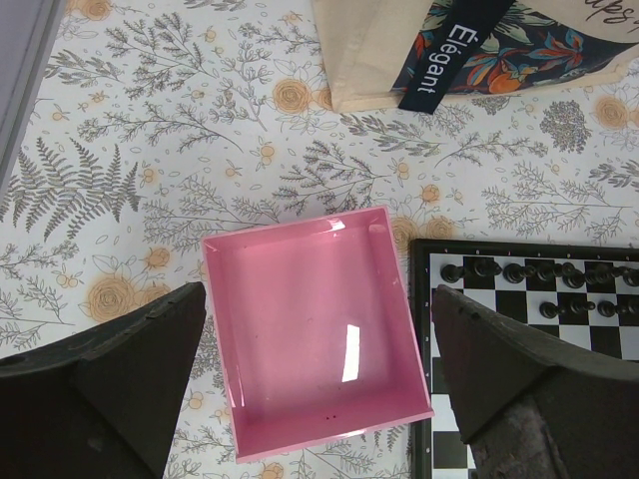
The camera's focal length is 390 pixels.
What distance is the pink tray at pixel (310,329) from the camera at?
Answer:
36.1 cm
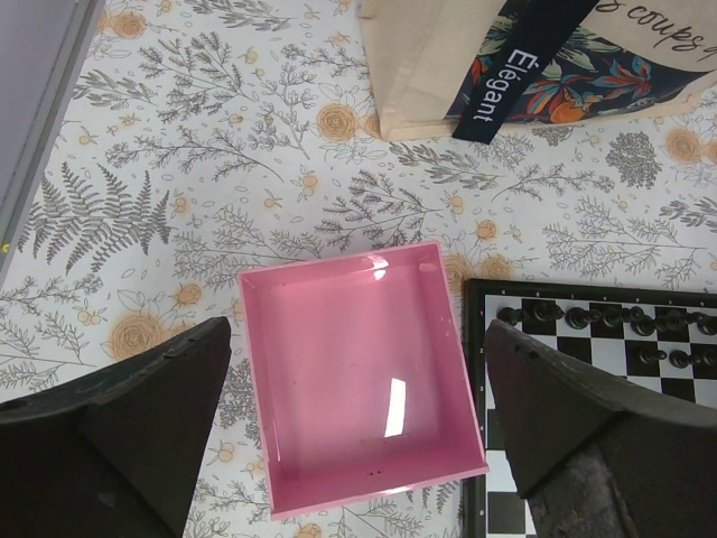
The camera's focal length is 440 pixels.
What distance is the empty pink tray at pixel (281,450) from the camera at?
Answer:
35.2 cm
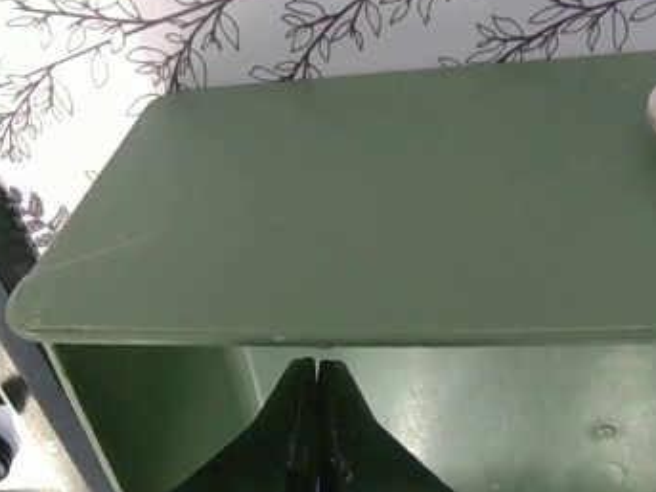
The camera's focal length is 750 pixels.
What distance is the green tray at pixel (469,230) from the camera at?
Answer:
9.4 cm
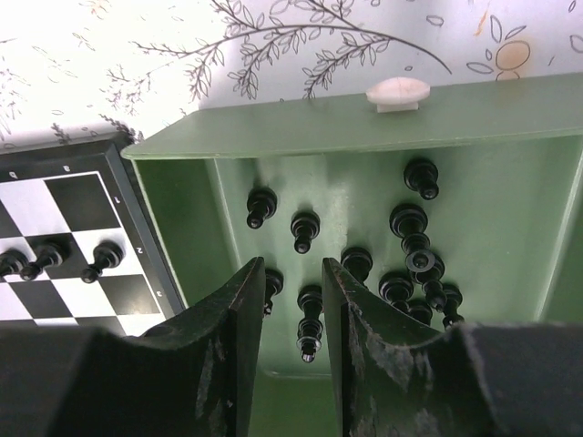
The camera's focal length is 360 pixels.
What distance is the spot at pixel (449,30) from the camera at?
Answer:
14.2 cm
